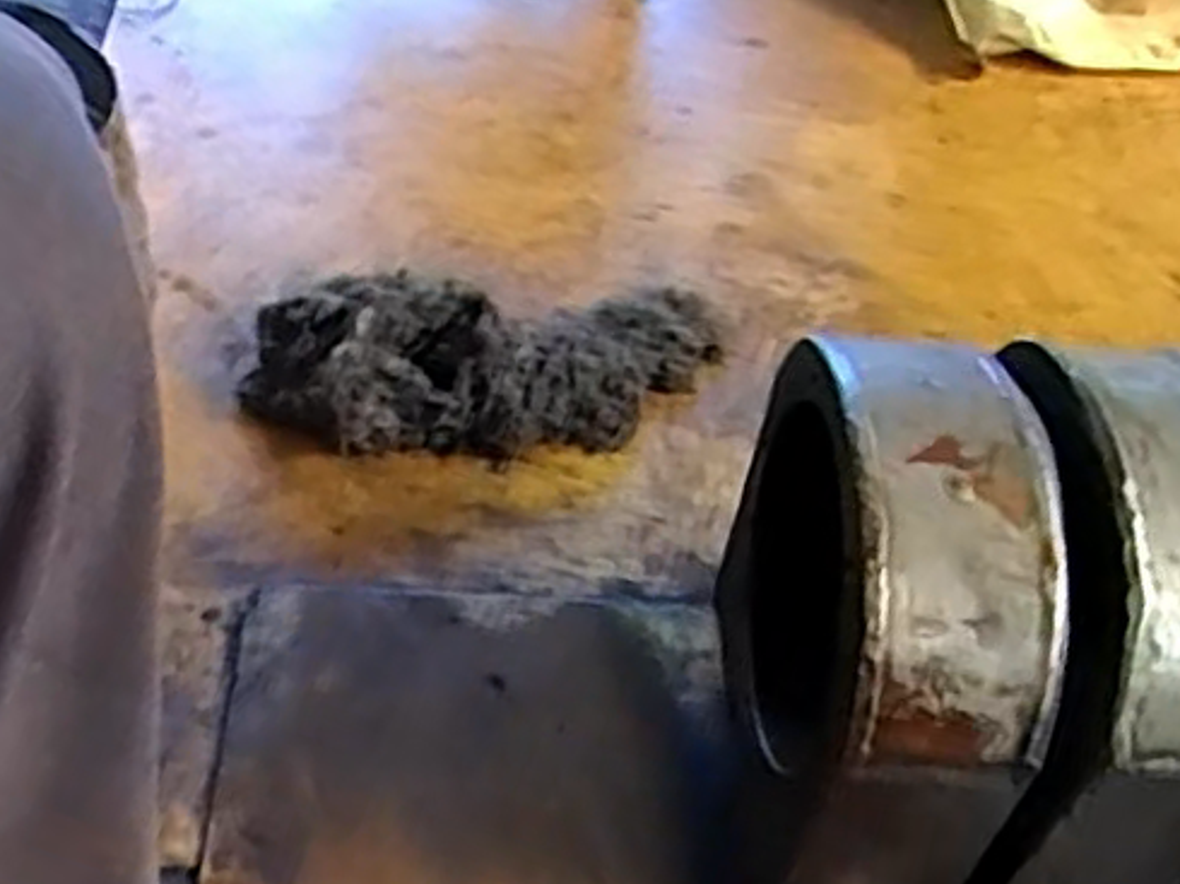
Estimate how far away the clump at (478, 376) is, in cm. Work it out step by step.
Edges: (255, 334), (721, 361)
Physical span ≈ 29.8 cm
Span in the image = √((721 - 255)² + (361 - 334)²) = 467 px
Focal length ≈ 1370 px
Distance from the camera = focal length · physical span / span in the image = 1370 · 29.8 / 467 = 87.4 cm
